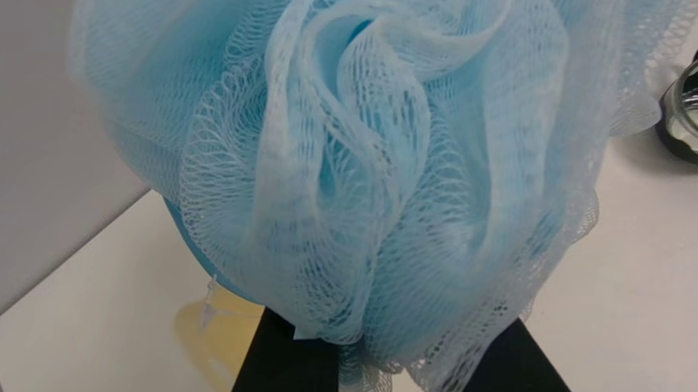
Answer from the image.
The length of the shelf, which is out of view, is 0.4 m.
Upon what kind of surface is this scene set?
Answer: A plain, whitish tabletop
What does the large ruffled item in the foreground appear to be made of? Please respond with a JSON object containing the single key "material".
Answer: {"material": "plastic mesh netting"}
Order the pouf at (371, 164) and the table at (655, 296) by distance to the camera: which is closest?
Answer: pouf
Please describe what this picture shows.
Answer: A large light-blue mesh bath pouf is seen close up between two black gripper fingers above a pale surface, with part of a clear and black object at the right edge.
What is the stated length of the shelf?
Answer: 0.4 m
